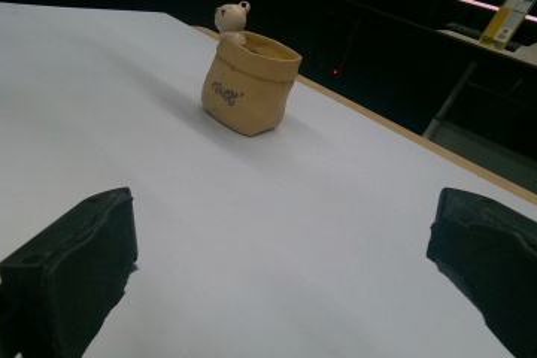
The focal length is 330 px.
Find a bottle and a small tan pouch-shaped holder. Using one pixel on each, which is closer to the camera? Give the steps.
Bottle: at (510, 15), depth ≈ 102.6 cm
Small tan pouch-shaped holder: at (252, 70), depth ≈ 27.4 cm
Compare the depths: 27.4 < 102.6
Closer: small tan pouch-shaped holder
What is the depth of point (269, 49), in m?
0.327
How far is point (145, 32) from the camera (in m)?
0.504
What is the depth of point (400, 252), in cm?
22.9
